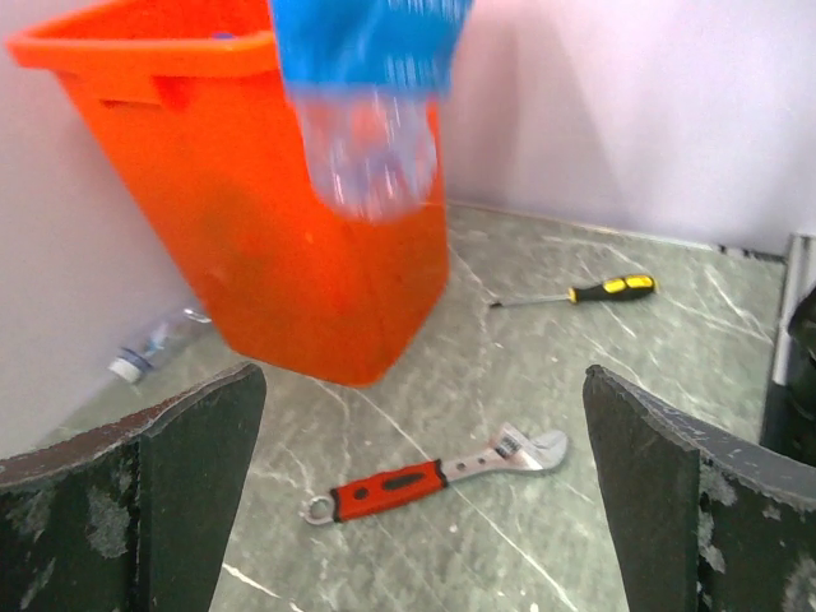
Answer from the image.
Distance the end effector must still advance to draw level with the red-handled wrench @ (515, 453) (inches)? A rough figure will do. 6 inches
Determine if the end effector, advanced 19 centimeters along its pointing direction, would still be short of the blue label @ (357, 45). no
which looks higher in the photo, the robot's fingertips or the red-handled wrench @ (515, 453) the robot's fingertips
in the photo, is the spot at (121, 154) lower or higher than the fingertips higher
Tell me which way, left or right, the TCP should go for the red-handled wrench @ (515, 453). right
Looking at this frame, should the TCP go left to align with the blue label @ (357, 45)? yes
